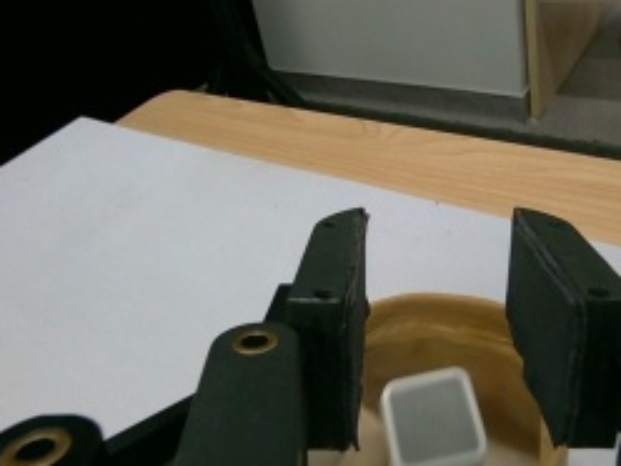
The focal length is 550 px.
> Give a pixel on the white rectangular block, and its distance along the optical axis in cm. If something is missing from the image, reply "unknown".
(434, 427), 10 centimetres
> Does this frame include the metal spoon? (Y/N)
N.
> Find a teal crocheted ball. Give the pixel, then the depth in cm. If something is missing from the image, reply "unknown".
unknown
